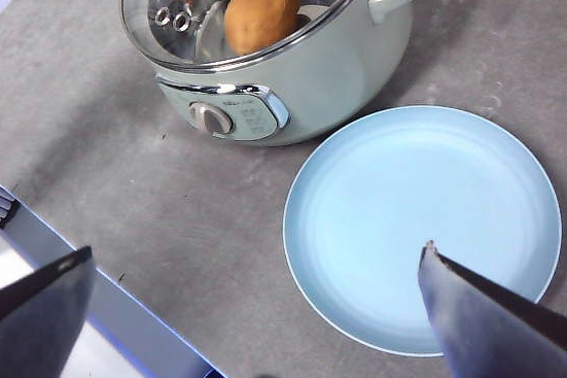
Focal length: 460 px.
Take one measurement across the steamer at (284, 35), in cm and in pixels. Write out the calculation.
Real size ≈ 24.4 cm
Edges: (128, 35), (410, 35)
Apparent size = 410 - 128 = 282 px
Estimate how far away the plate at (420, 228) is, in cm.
33.9
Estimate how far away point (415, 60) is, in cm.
44.3
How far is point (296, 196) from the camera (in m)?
0.405
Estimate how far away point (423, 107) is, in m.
0.389
